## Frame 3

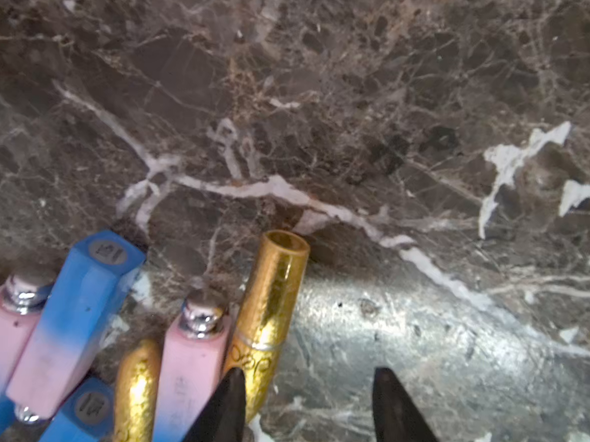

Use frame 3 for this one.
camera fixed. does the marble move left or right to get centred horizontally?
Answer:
right
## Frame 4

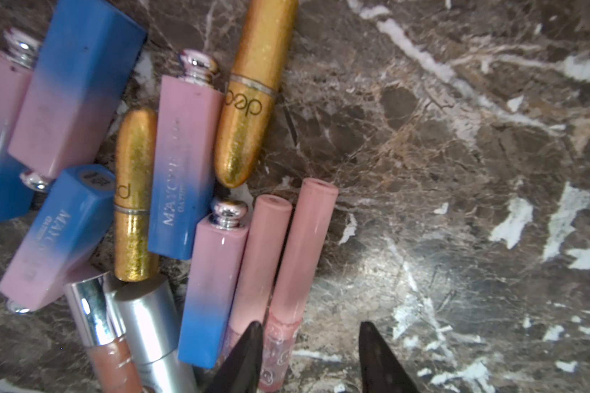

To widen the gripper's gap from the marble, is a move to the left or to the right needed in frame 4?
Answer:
left
